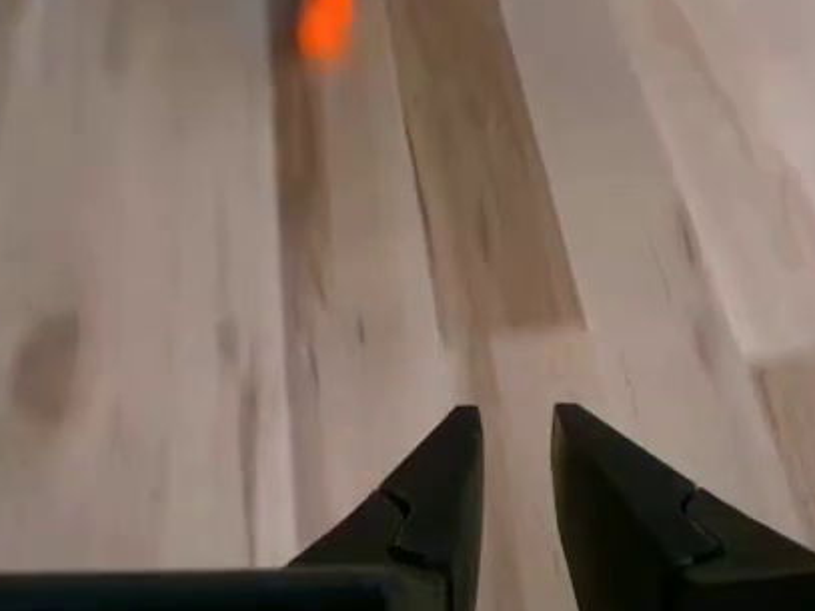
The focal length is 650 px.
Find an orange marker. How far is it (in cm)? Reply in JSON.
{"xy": [325, 19], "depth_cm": 23.6}
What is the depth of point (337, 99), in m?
0.23
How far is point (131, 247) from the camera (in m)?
0.20
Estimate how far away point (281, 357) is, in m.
0.18
